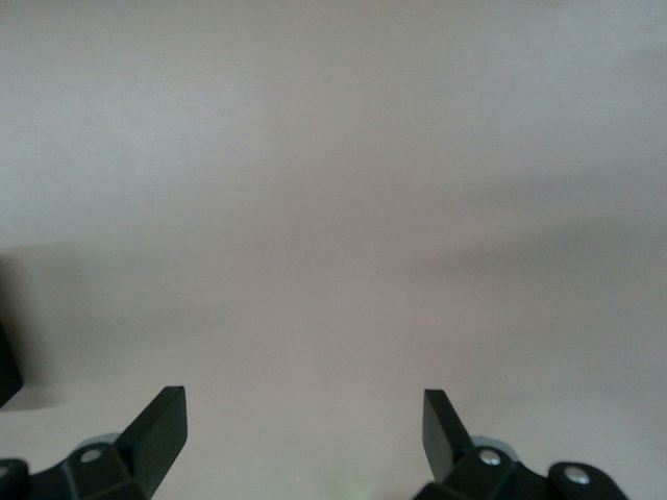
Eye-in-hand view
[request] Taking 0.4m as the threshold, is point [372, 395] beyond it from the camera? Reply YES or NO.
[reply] YES
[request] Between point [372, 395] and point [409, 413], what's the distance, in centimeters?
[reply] approximately 6.4cm
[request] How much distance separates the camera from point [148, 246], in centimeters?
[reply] approximately 55.3cm
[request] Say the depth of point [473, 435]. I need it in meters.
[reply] approximately 0.621m
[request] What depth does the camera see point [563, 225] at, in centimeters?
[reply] approximately 53.2cm
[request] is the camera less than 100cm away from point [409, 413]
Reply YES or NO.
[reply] YES
